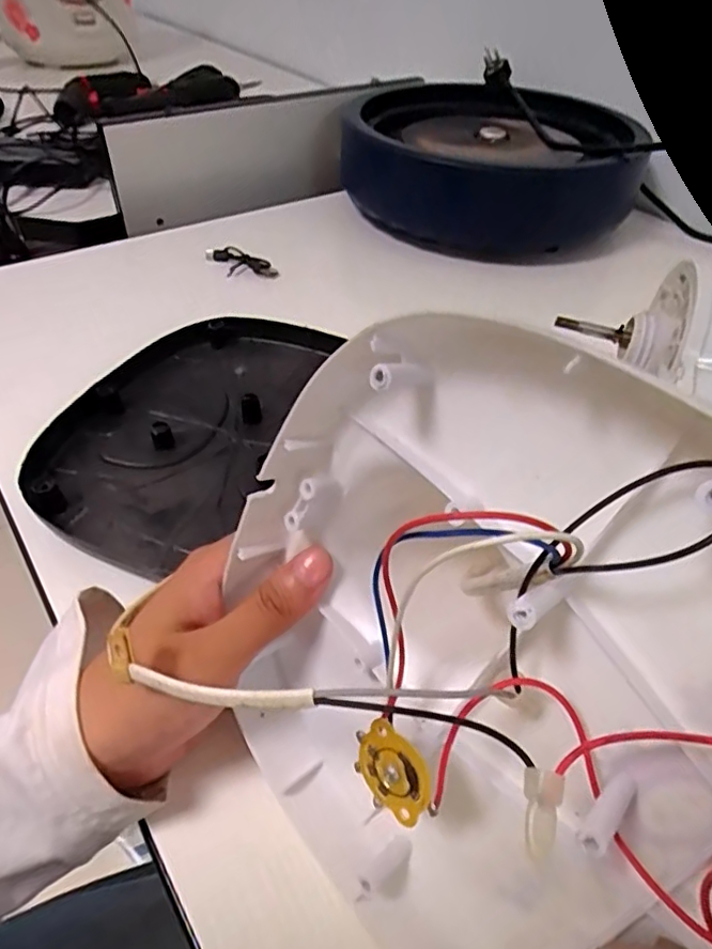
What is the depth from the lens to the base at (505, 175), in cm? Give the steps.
Edge pixels: (340, 148), (643, 181)
Physical size across the line of sight ≈ 32.9 cm
Size in the image = √((643 - 340)² + (181 - 148)²) = 305 px
Focal length ≈ 610 px
Depth = focal length × physical size / size in the image = 610 × 32.9 / 305 = 65.8 cm
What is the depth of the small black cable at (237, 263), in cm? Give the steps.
Edge pixels: (206, 260), (271, 263)
Physical size across the line of sight ≈ 5.8 cm
Size in the image = √((271 - 206)² + (263 - 260)²) = 65 px
Depth = focal length × physical size / size in the image = 610 × 5.8 / 65 = 54.4 cm
